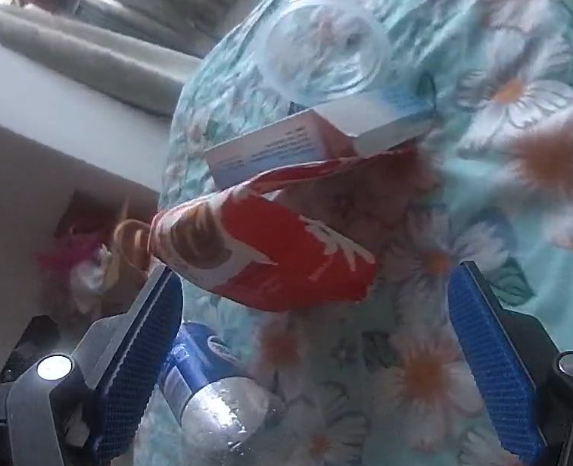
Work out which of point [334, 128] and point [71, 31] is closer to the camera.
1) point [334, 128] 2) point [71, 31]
1

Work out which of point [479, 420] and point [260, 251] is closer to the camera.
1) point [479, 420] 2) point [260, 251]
1

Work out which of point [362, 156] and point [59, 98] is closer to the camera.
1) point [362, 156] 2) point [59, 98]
1

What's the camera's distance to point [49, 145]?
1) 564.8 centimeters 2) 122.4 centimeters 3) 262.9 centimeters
2

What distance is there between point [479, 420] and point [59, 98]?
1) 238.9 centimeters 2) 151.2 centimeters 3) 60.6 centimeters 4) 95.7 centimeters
2

